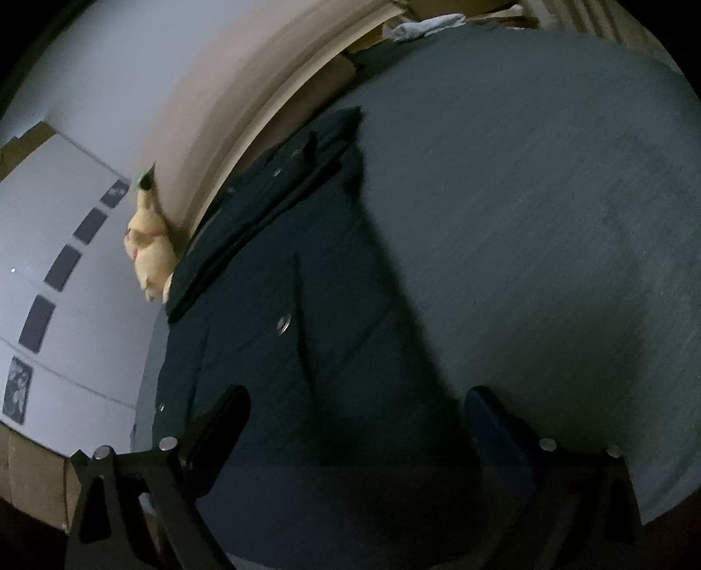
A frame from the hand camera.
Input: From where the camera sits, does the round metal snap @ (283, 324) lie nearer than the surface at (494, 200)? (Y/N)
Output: N
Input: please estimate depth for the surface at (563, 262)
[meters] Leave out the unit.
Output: 0.106
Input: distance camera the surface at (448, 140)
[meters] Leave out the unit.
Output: 0.202
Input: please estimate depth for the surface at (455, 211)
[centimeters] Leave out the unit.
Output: 16.4
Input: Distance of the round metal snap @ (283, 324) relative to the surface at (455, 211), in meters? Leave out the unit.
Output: 0.153
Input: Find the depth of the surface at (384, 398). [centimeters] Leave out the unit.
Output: 13.2
